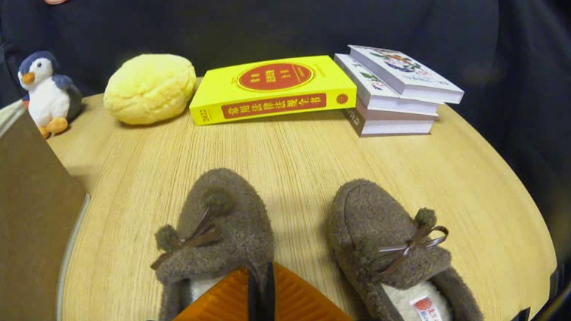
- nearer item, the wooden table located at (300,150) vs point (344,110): the wooden table located at (300,150)
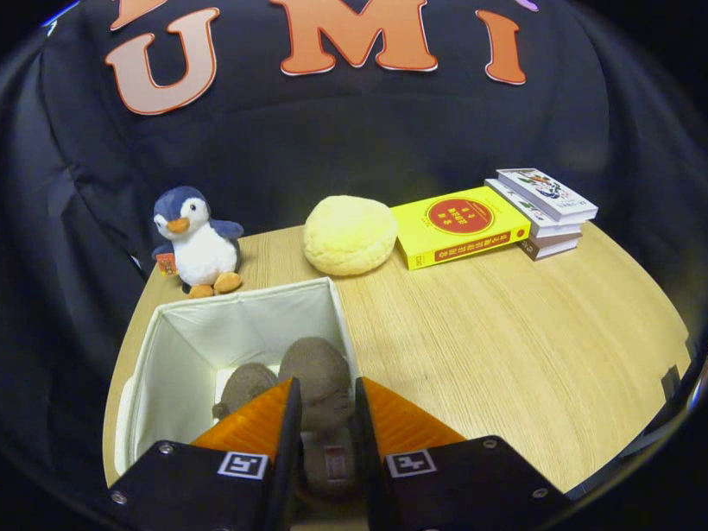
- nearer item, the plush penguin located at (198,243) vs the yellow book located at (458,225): the plush penguin
